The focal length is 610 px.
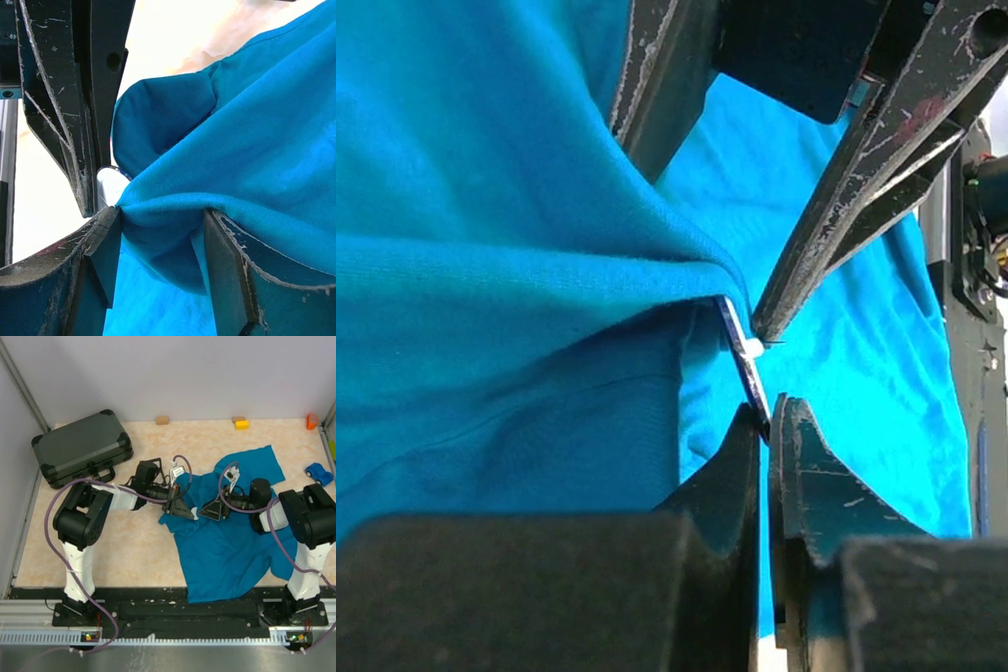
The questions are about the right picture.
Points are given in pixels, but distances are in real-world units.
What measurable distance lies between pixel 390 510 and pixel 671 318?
2.96 inches

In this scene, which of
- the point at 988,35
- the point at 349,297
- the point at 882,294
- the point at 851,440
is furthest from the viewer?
the point at 882,294

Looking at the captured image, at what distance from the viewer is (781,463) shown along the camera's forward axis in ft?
0.33

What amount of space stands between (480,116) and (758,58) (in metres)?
0.08

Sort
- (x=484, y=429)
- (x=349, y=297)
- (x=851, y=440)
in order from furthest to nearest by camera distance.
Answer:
1. (x=851, y=440)
2. (x=484, y=429)
3. (x=349, y=297)

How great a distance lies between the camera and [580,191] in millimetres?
143

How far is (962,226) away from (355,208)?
15.99 inches

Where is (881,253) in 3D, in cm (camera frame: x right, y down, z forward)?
(12.1, -4.8, 33.7)

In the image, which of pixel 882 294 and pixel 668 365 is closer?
pixel 668 365

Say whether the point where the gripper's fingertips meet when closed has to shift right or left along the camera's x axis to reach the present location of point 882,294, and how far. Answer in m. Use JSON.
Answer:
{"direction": "right", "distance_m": 0.090}

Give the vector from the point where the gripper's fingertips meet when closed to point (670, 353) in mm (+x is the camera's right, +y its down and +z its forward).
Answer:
(-26, -15, 5)

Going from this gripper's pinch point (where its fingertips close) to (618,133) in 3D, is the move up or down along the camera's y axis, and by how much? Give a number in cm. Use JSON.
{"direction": "up", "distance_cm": 6.4}

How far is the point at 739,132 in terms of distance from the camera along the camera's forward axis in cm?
26.0

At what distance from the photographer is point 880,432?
0.983ft

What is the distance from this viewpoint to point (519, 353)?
0.15 meters

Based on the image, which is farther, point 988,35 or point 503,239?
point 503,239

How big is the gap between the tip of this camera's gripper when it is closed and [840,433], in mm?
141

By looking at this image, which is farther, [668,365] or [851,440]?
[851,440]

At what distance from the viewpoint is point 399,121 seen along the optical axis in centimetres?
15.6

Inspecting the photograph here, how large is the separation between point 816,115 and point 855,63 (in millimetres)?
22

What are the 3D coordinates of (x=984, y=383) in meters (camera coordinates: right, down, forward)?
(0.232, 0.036, 0.419)

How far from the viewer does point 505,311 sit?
0.14 meters

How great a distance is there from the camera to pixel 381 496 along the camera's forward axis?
14.6cm

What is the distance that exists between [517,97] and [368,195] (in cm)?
4.1

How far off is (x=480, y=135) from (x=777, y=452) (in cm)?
10.8

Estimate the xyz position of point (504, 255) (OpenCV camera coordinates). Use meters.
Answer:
(-0.035, -0.017, 0.138)

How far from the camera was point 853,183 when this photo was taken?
0.12m
